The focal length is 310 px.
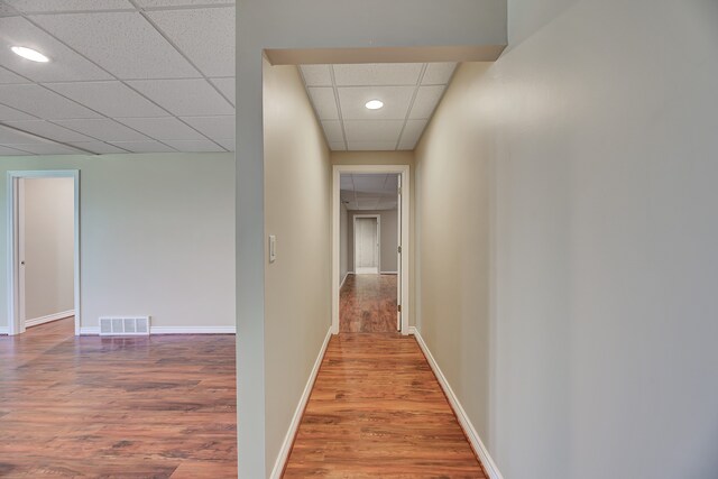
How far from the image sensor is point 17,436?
6.25 ft

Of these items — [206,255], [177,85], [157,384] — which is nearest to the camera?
[177,85]

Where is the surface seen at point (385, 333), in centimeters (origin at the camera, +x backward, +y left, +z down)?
(-396, -33, 118)

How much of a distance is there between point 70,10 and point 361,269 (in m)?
10.9

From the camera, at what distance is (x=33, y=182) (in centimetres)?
431

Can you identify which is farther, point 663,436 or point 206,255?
point 206,255

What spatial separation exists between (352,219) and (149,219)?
23.7 ft

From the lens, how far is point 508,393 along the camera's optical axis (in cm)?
133

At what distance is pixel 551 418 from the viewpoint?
1.03 metres

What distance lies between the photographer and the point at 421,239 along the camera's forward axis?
3471mm

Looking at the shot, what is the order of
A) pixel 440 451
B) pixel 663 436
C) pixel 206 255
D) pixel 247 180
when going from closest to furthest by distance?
1. pixel 663 436
2. pixel 247 180
3. pixel 440 451
4. pixel 206 255

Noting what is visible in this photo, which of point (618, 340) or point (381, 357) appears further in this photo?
point (381, 357)

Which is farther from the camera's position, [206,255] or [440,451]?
[206,255]

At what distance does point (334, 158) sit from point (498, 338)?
2989 mm

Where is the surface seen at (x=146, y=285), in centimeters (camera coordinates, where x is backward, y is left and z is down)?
(-395, 267, 58)

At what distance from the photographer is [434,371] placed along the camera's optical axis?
271 centimetres

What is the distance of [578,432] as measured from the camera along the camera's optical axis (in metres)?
0.91

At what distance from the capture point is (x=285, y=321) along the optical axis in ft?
5.72

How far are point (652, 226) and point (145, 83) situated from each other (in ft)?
9.10

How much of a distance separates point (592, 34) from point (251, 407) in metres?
1.75

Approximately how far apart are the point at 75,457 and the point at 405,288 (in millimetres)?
3113

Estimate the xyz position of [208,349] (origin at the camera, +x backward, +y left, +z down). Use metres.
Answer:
(-3.46, 1.66, 1.21)

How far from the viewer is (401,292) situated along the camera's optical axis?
395 centimetres
